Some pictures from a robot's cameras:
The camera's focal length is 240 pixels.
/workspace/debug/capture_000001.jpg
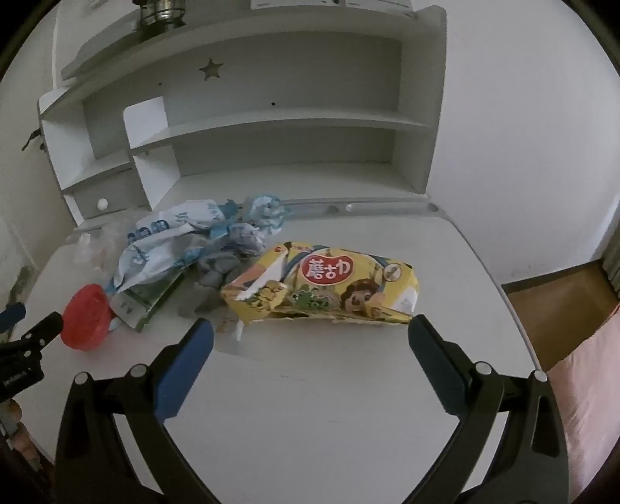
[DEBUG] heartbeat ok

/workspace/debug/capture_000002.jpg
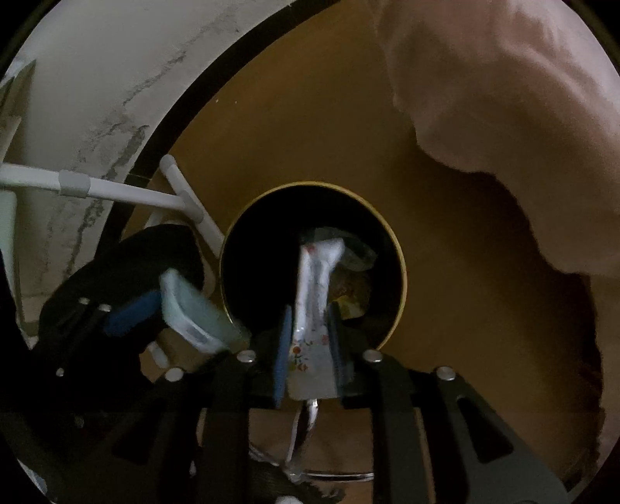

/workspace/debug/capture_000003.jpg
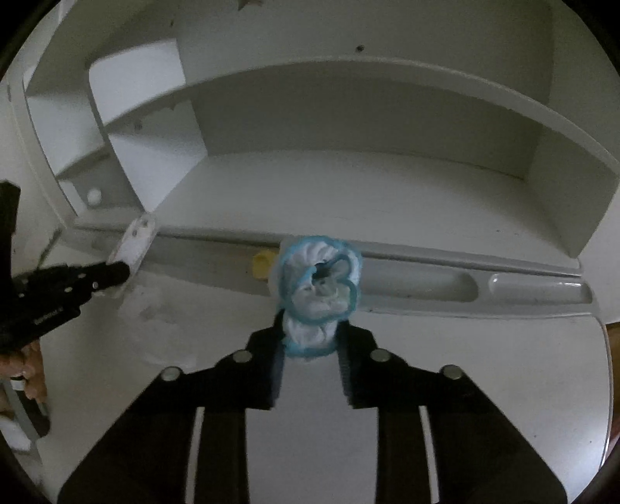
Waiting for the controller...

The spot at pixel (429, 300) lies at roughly 126 millimetres from the camera.
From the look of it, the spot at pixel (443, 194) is 184 millimetres from the camera.
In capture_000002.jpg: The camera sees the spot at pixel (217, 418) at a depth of 47 millimetres.
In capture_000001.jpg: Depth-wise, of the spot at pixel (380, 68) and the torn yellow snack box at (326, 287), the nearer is the torn yellow snack box at (326, 287).
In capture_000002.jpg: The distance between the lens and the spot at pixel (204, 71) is 560 millimetres.
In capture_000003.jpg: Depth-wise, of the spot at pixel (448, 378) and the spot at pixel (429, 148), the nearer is the spot at pixel (448, 378).
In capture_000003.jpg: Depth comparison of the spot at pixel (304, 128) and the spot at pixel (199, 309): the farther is the spot at pixel (304, 128).
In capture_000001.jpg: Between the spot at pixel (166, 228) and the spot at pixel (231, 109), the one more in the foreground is the spot at pixel (166, 228).
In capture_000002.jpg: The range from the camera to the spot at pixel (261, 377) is 70 millimetres.
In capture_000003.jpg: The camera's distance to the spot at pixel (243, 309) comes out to 138 millimetres.
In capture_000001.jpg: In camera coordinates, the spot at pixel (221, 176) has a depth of 443 millimetres.
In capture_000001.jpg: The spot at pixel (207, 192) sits 397 millimetres from the camera.
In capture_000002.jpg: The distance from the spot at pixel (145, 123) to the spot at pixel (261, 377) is 883 millimetres.
